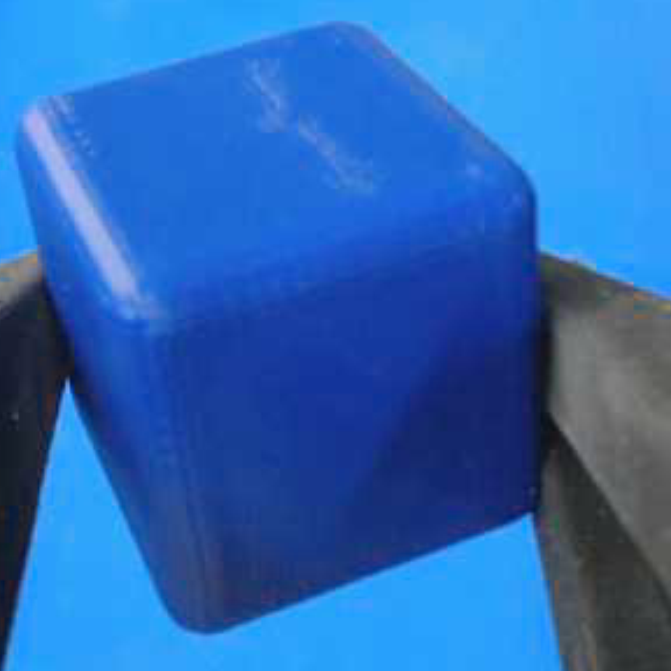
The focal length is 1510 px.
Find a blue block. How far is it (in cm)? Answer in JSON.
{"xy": [287, 313], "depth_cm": 12.0}
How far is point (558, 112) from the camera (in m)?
0.620
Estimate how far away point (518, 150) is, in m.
0.605
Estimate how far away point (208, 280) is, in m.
0.118
